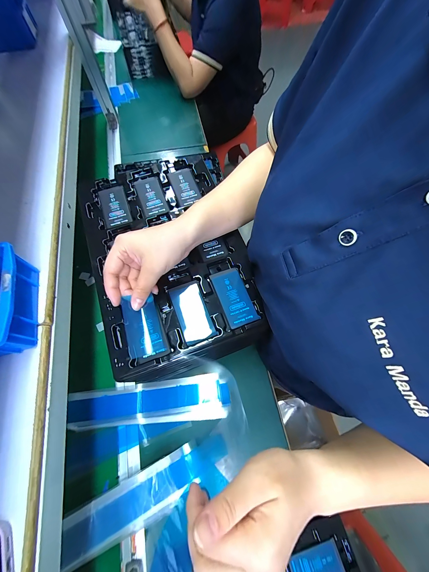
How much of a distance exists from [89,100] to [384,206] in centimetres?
109.7

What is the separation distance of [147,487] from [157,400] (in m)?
0.14

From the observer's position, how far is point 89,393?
47.7 cm

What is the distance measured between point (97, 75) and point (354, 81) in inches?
36.21

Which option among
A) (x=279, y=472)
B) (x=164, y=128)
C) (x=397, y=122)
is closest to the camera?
(x=397, y=122)

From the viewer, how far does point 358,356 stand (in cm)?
16.7

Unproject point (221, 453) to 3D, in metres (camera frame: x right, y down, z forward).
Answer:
(0.014, 0.330, 0.440)

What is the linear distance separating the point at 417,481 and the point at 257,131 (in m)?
1.41

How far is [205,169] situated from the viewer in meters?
0.40

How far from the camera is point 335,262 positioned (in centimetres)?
17.4

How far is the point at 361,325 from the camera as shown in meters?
0.16

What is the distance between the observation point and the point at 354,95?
0.16 metres

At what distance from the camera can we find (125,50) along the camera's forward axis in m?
0.84

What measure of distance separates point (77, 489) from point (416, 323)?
0.59m

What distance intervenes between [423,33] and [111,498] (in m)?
0.65

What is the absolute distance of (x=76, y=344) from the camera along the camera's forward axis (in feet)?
1.69

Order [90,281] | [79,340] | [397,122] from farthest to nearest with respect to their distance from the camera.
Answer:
[90,281] → [79,340] → [397,122]

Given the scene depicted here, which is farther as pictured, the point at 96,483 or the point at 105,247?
the point at 96,483

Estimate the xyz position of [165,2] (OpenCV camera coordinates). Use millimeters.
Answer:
(-207, -1191, 940)

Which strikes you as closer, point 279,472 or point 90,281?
point 279,472

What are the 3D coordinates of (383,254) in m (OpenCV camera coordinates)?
(0.114, -0.022, 0.151)

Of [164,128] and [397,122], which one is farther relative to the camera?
[164,128]

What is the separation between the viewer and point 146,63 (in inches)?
34.69
